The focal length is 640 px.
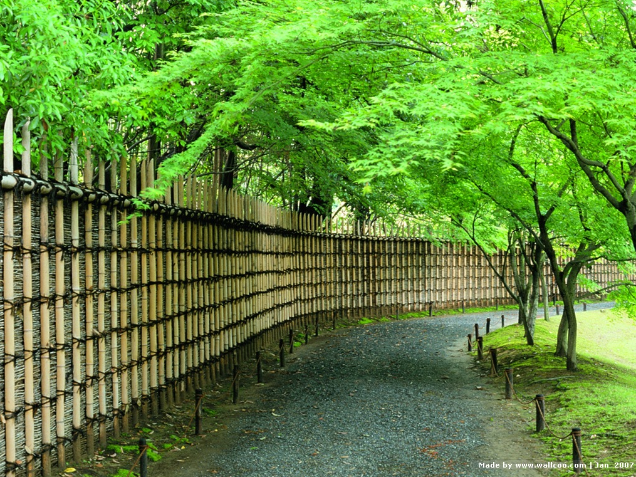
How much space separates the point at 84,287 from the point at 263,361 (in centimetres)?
694

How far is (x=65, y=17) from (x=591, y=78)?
18.0 ft

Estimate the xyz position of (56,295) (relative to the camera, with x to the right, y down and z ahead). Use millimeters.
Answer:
(-2397, 523, 5881)

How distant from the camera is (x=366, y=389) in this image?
428 inches

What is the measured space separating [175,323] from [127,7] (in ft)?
16.4

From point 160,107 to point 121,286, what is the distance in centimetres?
228

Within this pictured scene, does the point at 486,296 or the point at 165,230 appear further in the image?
the point at 486,296

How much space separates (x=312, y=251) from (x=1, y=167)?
12.6 m

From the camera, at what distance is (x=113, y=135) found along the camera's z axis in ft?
25.3

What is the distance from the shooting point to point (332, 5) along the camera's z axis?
24.0 ft

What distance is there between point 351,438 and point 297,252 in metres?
9.32

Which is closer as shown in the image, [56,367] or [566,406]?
[56,367]

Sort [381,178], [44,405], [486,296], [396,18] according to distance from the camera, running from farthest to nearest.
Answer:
[486,296] → [381,178] → [396,18] → [44,405]

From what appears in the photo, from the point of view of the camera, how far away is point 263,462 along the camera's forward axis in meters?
7.09

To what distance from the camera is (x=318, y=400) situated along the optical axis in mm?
10046

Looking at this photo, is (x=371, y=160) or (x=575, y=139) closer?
(x=371, y=160)

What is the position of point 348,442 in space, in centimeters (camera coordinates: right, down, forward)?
(37, 250, 786)

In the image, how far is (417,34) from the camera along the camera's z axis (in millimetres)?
8025

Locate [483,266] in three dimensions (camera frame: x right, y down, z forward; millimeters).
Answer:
(6639, 1106, 25737)

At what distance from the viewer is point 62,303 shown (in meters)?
5.96

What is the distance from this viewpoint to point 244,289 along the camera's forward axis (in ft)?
41.3

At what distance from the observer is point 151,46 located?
27.8ft

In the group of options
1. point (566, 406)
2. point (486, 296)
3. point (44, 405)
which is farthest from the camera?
point (486, 296)
